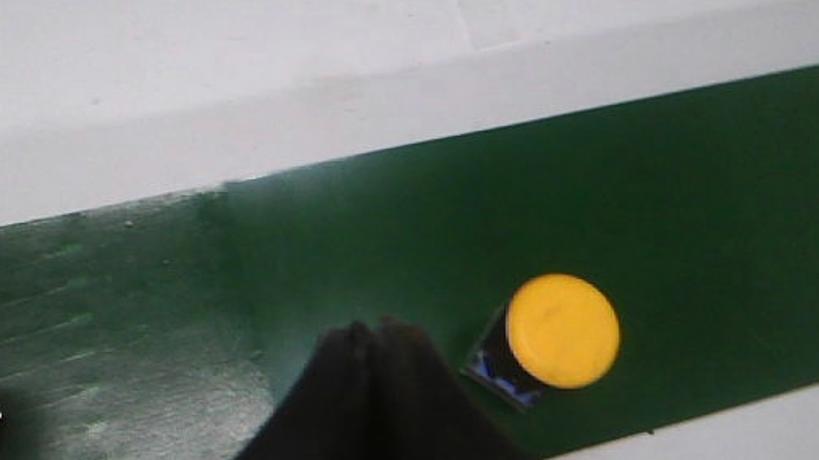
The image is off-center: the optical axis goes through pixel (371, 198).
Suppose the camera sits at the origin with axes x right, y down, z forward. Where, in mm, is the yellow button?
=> [68, 45, 283]
